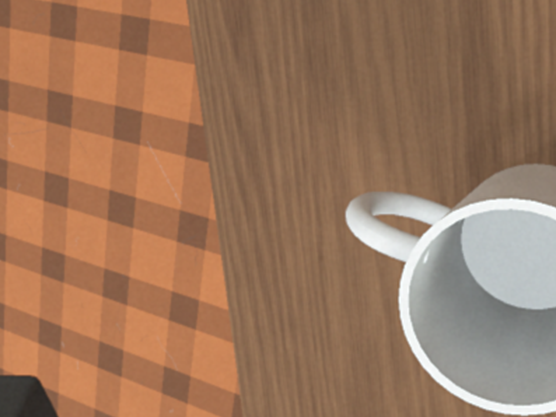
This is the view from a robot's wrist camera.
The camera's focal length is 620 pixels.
The surface at 433,382 lies at roughly 31 cm from the camera.
The mug seen at 510,287 lies at roughly 28 cm from the camera.
The surface at 336,353 lies at roughly 33 cm from the camera.
The surface at 472,0 lies at roughly 27 cm from the camera.
